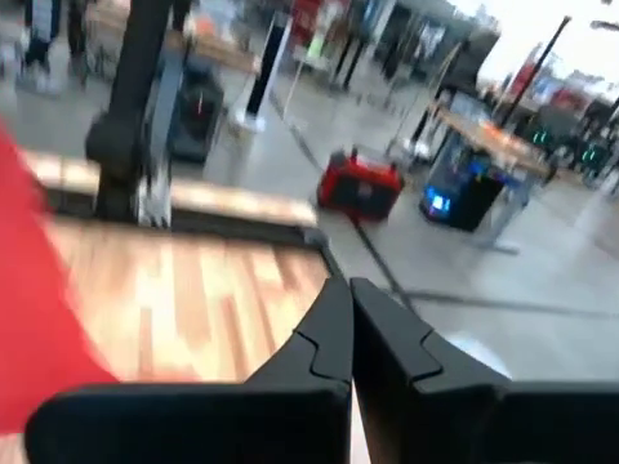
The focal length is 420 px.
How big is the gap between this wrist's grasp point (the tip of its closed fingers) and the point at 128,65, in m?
0.55

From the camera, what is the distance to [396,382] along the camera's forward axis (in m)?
0.06

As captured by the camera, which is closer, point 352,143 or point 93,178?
point 93,178

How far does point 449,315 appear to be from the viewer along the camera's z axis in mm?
2233

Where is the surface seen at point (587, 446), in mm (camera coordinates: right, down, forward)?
(24, 18, 35)

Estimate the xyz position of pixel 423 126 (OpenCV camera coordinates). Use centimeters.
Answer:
(115.3, -106.2, 423.6)

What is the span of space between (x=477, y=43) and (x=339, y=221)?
2283 mm

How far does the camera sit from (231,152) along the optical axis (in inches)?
119.23

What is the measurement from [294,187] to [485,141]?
1.43m

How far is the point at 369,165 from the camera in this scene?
8.819ft

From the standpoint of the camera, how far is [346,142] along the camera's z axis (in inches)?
157.70

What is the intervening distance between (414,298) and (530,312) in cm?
87.0

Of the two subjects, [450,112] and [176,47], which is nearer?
[176,47]

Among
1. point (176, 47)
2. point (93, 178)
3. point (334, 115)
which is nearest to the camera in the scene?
point (93, 178)

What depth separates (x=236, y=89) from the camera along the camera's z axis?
398.7cm

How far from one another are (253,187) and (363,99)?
3220 millimetres

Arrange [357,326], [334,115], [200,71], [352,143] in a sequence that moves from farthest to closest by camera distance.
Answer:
1. [334,115]
2. [352,143]
3. [200,71]
4. [357,326]

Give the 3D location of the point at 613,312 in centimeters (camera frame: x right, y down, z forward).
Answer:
(217.9, 57.9, 300.4)

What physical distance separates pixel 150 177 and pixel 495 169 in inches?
120.28

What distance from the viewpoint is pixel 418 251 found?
2.73m

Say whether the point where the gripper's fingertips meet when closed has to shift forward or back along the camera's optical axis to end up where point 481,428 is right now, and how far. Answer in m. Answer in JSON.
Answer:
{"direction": "back", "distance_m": 0.069}

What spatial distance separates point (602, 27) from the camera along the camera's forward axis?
3.73 meters

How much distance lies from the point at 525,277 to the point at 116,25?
9.620 ft

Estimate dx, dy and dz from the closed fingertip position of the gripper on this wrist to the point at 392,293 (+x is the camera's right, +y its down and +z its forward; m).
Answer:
(0.428, 0.304, 2.100)

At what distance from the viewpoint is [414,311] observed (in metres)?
2.14

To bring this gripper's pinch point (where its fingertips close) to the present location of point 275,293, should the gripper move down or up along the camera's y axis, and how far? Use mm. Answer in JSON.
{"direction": "down", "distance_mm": 76}

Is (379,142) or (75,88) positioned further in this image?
(379,142)
